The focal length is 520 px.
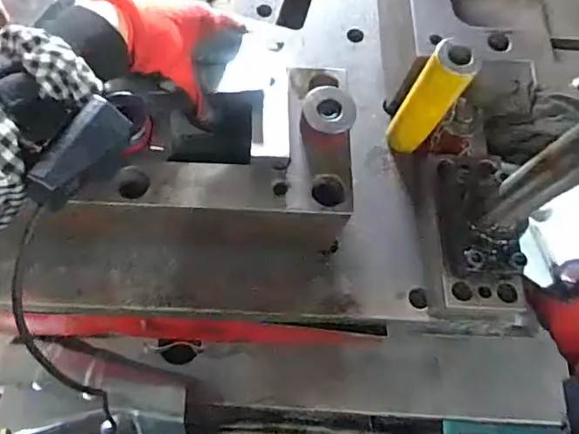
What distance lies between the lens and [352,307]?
510 mm

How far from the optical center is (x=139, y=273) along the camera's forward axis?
19.42 inches

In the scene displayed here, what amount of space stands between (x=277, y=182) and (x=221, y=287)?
0.406 feet

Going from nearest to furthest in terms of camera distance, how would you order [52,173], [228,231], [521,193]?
[52,173]
[521,193]
[228,231]

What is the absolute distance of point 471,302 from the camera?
1.559 ft

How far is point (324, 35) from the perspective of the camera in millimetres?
613

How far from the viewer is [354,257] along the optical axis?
51.6 cm

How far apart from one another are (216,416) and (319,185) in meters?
0.32

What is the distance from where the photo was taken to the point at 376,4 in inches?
24.86

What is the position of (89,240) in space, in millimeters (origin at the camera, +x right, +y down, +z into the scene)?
(-197, 23, 491)

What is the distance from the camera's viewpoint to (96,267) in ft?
1.61

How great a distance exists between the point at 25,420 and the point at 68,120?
0.36 metres

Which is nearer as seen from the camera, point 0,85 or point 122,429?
point 0,85

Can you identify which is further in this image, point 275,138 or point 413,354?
point 413,354

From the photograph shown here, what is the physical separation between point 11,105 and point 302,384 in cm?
45.6

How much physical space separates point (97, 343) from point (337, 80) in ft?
1.30

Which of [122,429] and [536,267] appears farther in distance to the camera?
[536,267]

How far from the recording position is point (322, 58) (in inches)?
23.62

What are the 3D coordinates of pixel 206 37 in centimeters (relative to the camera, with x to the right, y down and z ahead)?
(-6.8, -14.7, 41.1)

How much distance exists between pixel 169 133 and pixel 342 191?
0.498ft

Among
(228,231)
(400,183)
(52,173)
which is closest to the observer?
(52,173)

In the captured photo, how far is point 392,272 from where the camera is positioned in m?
0.52

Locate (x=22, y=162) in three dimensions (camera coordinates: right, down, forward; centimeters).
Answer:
(-15.2, -3.1, 27.7)
